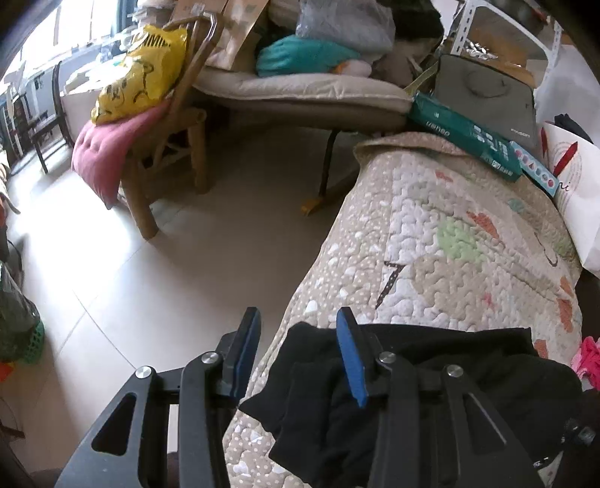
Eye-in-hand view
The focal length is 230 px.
Distance of the surface at (317, 92) from the lens? A rough figure will do.
=> 391 millimeters
What's the distance to the surface at (249, 249) from the camera position? A rough figure will do.
=> 640 millimeters
Which of the surface at (378, 260) and the surface at (240, 312) is the camera farther from?
=> the surface at (240, 312)
the surface at (435, 380) or the surface at (204, 65) nearer to camera
=> the surface at (435, 380)
Distance of the surface at (438, 160) from the lens? A rough figure will do.
=> 428 millimeters
